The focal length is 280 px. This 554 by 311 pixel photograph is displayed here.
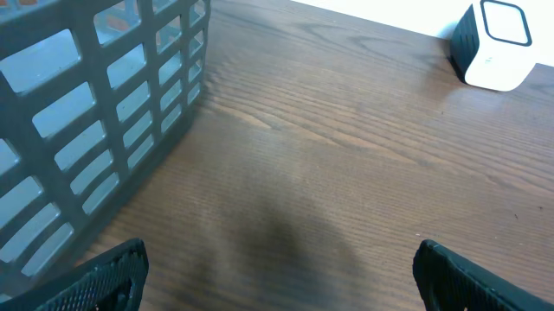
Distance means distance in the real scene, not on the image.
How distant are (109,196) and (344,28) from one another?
443 millimetres

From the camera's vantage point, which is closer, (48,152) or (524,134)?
(48,152)

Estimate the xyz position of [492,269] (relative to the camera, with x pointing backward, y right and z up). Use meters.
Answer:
(-0.232, 0.178, -0.094)

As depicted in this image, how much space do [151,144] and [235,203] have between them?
0.080 m

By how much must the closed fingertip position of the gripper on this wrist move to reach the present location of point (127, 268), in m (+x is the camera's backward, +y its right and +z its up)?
(0.007, -0.047, -0.002)

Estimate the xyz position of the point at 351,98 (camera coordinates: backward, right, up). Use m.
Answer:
(-0.353, 0.091, 0.073)

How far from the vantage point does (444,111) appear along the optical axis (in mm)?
367

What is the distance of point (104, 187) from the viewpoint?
171 mm

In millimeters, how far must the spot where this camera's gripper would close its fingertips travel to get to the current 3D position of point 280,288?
117

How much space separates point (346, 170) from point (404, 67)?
24.4 cm

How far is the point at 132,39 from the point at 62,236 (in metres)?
0.112

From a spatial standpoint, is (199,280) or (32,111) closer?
(32,111)

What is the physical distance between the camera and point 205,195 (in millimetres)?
233

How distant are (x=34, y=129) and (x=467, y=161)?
0.368 meters

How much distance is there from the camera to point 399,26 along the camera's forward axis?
0.521 metres

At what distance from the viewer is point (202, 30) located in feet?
0.666

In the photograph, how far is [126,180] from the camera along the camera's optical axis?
19.1cm

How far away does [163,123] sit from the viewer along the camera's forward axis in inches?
8.25

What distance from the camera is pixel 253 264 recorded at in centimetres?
20.4

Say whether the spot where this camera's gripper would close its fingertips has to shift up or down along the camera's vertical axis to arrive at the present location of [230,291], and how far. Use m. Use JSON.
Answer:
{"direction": "down", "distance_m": 0.058}

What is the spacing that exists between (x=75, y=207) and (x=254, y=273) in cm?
11.8

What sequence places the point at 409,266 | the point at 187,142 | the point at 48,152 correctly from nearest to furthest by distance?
the point at 48,152, the point at 409,266, the point at 187,142

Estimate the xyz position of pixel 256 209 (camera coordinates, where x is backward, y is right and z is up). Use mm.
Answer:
(-232, -18, -44)

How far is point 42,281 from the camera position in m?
0.147

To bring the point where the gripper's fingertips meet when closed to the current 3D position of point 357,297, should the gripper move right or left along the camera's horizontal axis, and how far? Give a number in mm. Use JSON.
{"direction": "right", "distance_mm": 57}

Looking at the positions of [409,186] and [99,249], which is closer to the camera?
[99,249]

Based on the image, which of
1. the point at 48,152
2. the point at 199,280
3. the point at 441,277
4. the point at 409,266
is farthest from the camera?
the point at 409,266
